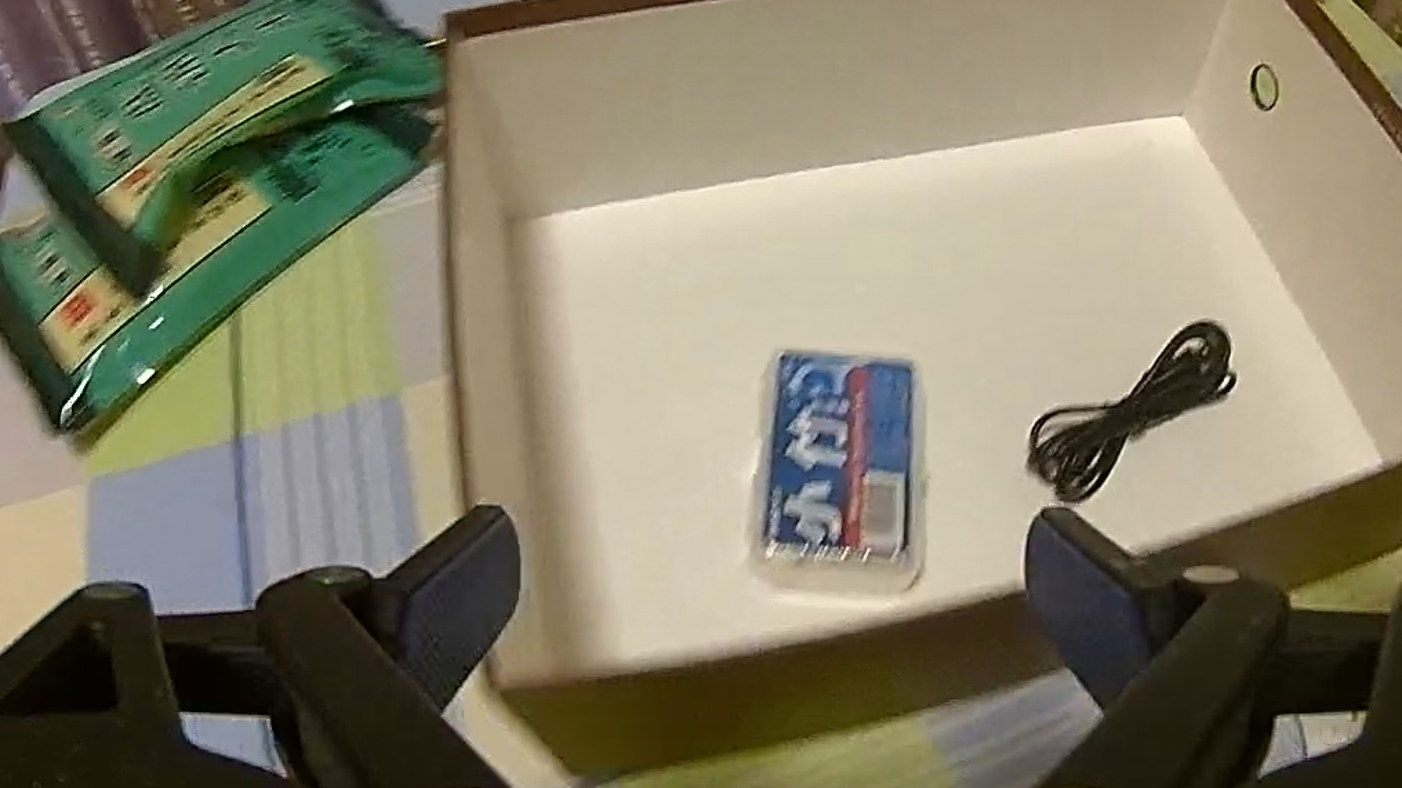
object width the blue label at pixel <836, 471> (centimetres):
4.8
viewer distance to the blue label at pixel <836, 471> (centimetres):
34.0
